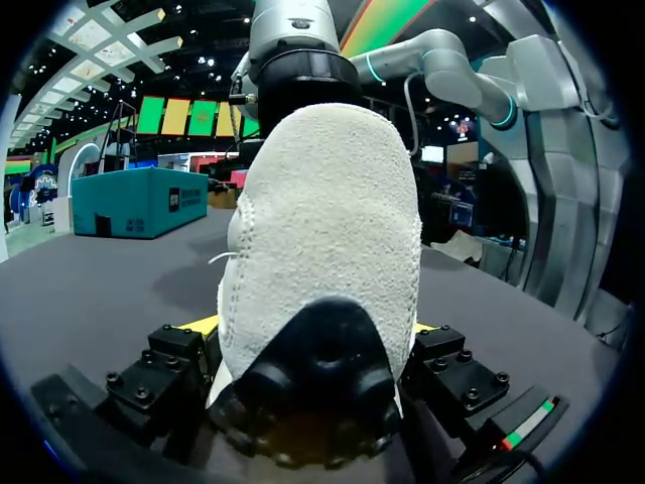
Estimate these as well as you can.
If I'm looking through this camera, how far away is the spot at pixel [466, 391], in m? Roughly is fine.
0.04
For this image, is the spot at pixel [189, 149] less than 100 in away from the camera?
no
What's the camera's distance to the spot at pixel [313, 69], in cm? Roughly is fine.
9
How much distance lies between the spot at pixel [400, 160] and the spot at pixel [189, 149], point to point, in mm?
5722
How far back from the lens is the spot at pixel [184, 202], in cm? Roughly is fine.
47
